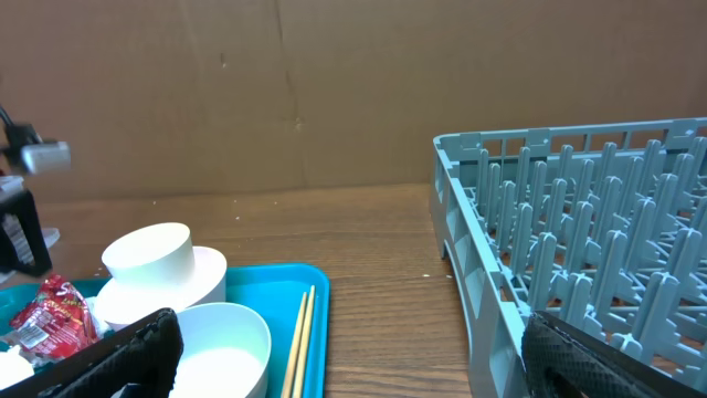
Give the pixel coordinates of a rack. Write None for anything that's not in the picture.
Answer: x=574, y=254
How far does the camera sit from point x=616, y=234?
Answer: About 273 mm
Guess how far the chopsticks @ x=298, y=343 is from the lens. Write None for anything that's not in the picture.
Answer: About 320 mm
